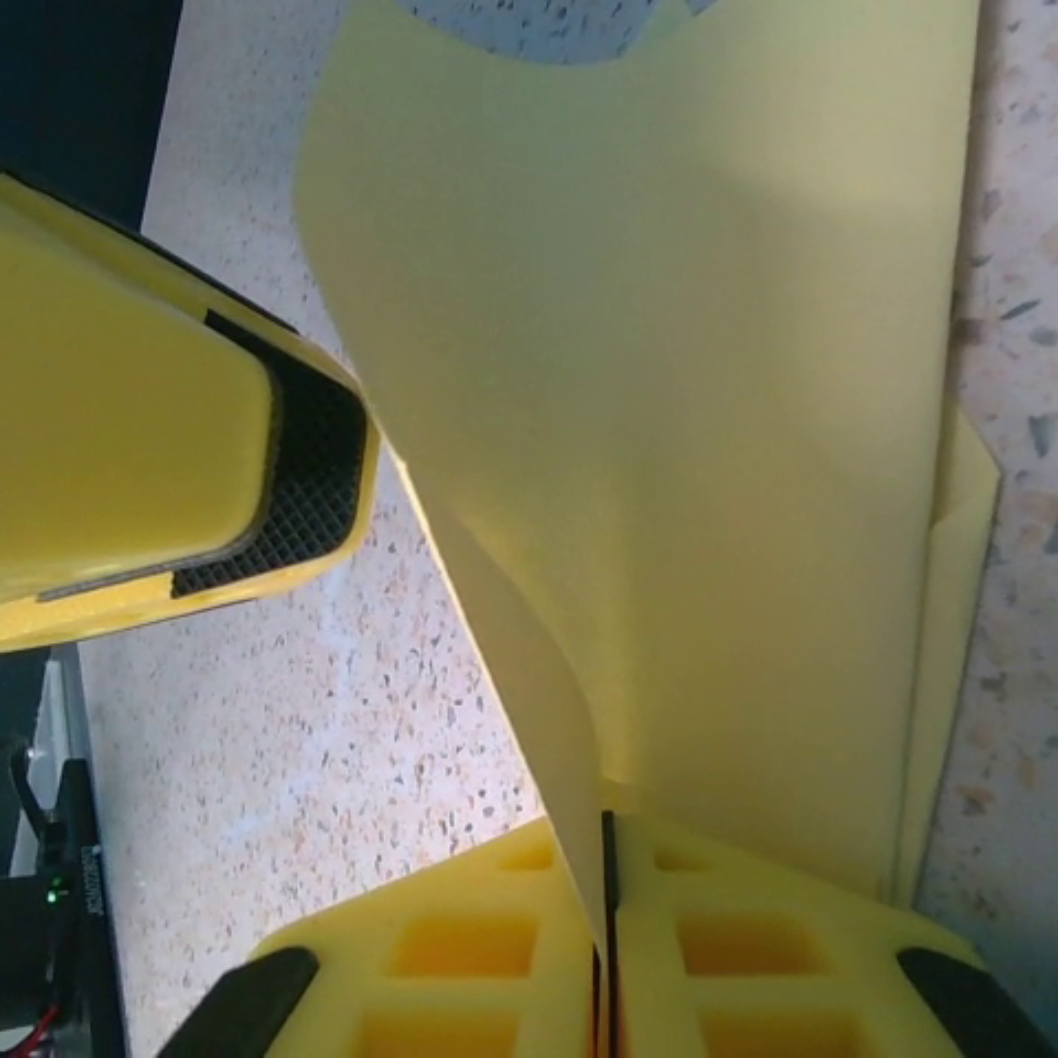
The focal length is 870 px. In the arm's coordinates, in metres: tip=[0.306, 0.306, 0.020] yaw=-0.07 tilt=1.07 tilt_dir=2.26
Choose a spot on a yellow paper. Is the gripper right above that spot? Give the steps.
Yellow paper: at (640, 287)
Where the gripper would land: (696, 847)
Gap right in the picture ≈ 0.005 m, ignoring height (the point only appears left of the landing spot because of the viewpoint)
Gap up in the picture ≈ 0.067 m
Picture right, in the arm's axes = (cos(yaw), sin(yaw)) = (cos(-0.07), sin(-0.07)) = (0.998, -0.070)
Picture up, in the arm's axes = (-sin(yaw), cos(yaw)) = (0.070, 0.998)
Move = gap right · picture right + gap up · picture up = 0.005 · (0.998, -0.070) + 0.067 · (0.070, 0.998) = (0.010, 0.067) m
New position = tip + move = (0.306, 0.306) + (0.010, 0.067) = (0.316, 0.373) m
Distance to move = √(0.010² + 0.067²) = 0.068 m
Lined up (within 0.02 m)? 0.068 ≥ 0.02, so no
